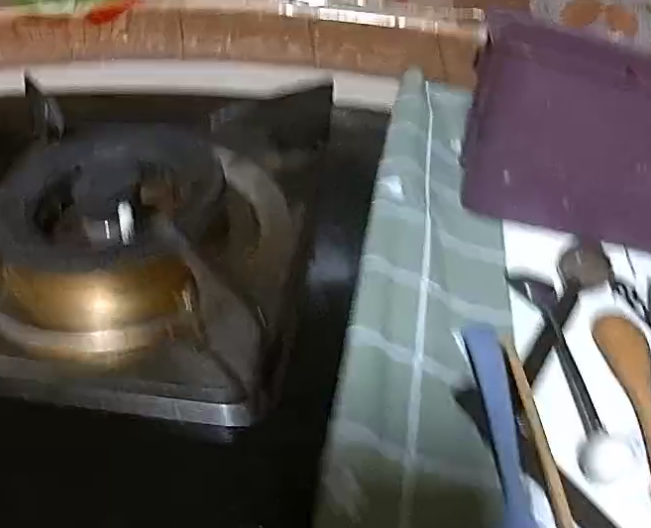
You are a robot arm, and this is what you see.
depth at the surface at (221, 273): 11.1 inches
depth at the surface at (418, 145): 14.9 inches
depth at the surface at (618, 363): 10.3 inches
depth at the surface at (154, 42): 19.5 inches
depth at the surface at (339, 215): 12.8 inches
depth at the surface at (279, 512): 7.5 inches
